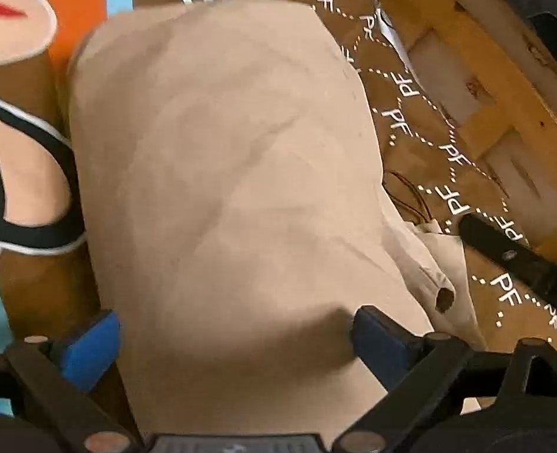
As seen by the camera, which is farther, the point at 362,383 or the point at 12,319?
the point at 12,319

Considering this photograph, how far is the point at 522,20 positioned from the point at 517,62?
2.31 inches

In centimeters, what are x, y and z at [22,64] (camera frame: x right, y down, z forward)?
(-17.7, -11.3, 25.1)

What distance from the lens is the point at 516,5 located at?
17.89 inches

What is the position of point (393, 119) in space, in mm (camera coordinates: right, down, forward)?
(115, -104, 412)

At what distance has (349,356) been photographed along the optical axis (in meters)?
0.142

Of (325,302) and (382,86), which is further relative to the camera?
(382,86)

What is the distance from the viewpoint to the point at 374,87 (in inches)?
16.97

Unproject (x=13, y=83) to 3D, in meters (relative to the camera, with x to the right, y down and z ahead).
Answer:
(-0.174, -0.095, 0.240)

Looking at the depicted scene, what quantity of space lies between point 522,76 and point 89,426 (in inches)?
22.63

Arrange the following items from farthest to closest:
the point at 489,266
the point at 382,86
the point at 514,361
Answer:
the point at 382,86
the point at 489,266
the point at 514,361

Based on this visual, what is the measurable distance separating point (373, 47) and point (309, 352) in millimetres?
418

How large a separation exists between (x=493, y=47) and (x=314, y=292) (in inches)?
19.76

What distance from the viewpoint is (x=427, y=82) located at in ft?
1.906

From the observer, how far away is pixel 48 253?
207mm

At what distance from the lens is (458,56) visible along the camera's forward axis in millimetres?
537

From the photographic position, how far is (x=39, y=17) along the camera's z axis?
0.906 feet

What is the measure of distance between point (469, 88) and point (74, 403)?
1.959 feet

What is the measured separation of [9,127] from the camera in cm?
22.2

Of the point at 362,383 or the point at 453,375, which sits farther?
the point at 362,383

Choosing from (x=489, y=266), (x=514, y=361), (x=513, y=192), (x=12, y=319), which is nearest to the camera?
(x=514, y=361)

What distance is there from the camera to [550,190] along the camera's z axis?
0.480m

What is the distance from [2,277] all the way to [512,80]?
0.568m
